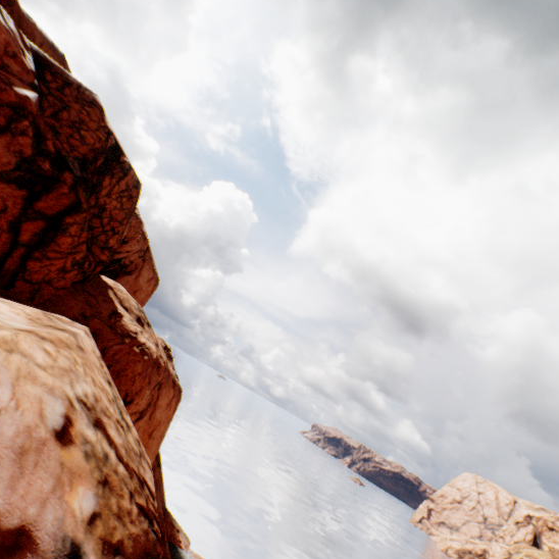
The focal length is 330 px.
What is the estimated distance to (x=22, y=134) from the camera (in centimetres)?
935

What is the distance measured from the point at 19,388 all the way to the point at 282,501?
7332cm

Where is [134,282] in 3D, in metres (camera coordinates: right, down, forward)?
(-14.99, 0.17, 33.59)

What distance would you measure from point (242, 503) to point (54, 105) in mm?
58234

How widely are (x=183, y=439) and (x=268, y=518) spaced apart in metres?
24.5

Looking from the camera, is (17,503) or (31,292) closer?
(17,503)

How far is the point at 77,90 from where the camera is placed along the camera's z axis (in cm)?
1228

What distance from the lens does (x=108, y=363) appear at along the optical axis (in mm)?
15272

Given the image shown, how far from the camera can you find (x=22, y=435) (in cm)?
375

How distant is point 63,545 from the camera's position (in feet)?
11.2

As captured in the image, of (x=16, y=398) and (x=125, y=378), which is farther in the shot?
(x=125, y=378)

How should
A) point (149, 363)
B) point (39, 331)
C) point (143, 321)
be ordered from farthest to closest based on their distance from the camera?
point (143, 321), point (149, 363), point (39, 331)

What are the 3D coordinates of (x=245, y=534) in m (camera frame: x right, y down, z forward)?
(-4.43, 32.66, 42.97)

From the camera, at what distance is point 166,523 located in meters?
31.1

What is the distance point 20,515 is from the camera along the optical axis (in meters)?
3.18

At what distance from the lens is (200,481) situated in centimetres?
5134

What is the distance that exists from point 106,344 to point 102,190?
277 inches

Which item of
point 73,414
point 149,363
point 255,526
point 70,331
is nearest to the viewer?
point 73,414

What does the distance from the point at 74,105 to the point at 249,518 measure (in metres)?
54.9

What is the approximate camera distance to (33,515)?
10.8 feet

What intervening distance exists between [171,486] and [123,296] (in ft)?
120

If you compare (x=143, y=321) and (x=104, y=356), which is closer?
(x=104, y=356)

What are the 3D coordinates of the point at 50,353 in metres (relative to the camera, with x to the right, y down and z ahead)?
(-3.66, 1.16, 5.23)
